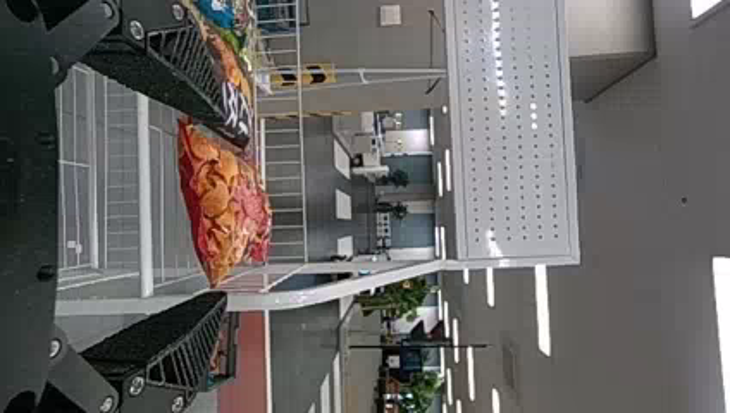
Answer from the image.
1. does point 470,141 exceed 100 cm in distance from the camera
Nope
2. When you look at this photo, can you tell me which of the two, point 488,160 or point 605,26, is positioned farther away from the camera that took it?
point 605,26
3. From where this photo was taken, how far away is point 505,245 in cm? A rough figure will do. Number only.
58
4. What depth does the camera see point 529,85 at in cm? A rough figure will do. Number only.
58
5. depth from camera for point 458,88
Answer in cm. A rough figure will do. Number only.
58
6. Along the viewing direction, how far away is point 555,59 in cm? A rough figure will do. Number only.
58
7. Give an estimate of the distance between point 605,26 and point 458,88. Answer in cm. A rough figure will do. Number only.
214
